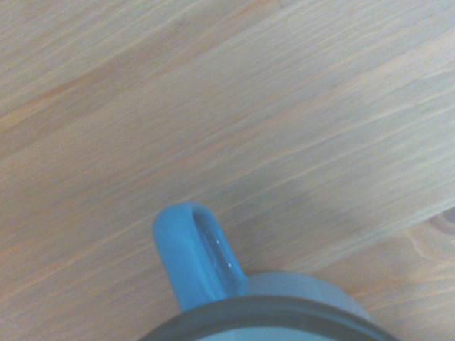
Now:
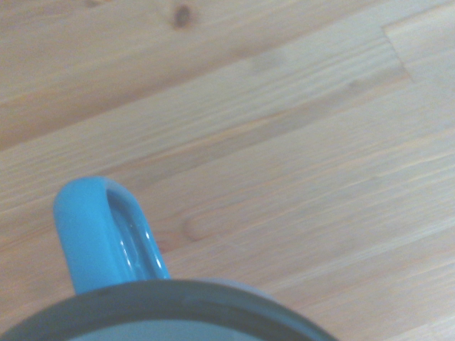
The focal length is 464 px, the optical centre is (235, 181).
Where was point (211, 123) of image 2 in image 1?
out of view
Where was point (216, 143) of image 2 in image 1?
out of view
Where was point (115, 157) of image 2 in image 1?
out of view
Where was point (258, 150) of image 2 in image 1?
[10, 163]
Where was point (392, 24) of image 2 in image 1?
out of view
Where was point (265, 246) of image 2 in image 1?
[39, 321]
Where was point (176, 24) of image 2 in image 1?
out of view
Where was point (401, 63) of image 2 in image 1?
out of view
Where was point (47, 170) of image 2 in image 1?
out of view
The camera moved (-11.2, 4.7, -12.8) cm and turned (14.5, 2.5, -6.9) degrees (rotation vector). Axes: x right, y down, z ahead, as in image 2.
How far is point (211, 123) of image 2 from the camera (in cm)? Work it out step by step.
Same point in image 1: out of view, so can't triangulate
Estimated depth ≈ 31.0 cm
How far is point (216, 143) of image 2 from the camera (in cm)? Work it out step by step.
Same point in image 1: out of view, so can't triangulate
Estimated depth ≈ 30.6 cm
